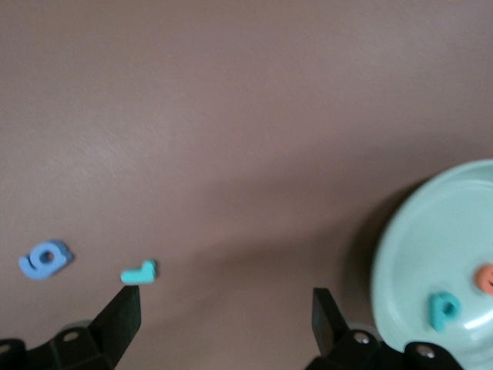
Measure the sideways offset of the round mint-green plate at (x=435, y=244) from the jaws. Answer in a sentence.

The lateral move that lines the hand up with the round mint-green plate at (x=435, y=244) is 0.172 metres right.

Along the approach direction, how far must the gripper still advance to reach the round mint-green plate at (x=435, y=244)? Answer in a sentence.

The fingertips would come level with the round mint-green plate at (x=435, y=244) after a forward move of 0.089 metres.

